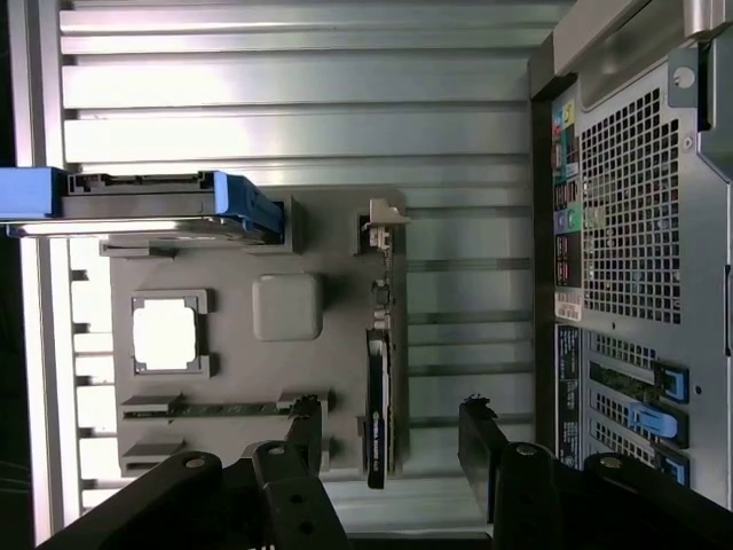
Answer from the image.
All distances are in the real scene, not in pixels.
Operator: Straight-line distance, the point at [335, 125] to the point at [418, 186]? Tell me briefly.
Robot: roughly 3.0 inches
Operator: which is nearer, the point at [550, 369] or the point at [227, 201]
Answer in a sentence.
Robot: The point at [227, 201] is the nearer one.
Operator: Now find how far the point at [227, 201] is from the point at [545, 222]. Tell me briefly.
Robot: Roughly 9.3 inches in a straight line.
Operator: Can you tell how far the point at [335, 125] is from the camera? Tell me briefly.
Robot: Roughly 13.2 inches.
Operator: Find the distance between the point at [213, 438] and the camera. Tell me briefly.
Robot: Depth: 13.2 inches.
Operator: depth of the point at [89, 413]
Tell me briefly.
Robot: About 13.4 inches from the camera.
Operator: Straight-line distance, the point at [213, 438] to the point at [550, 369]? Answer in a sentence.
Robot: They're about 10.0 inches apart.
Operator: Can you tell how far the point at [545, 222] is from the camera? Tell me briefly.
Robot: Looks like 12.7 inches.
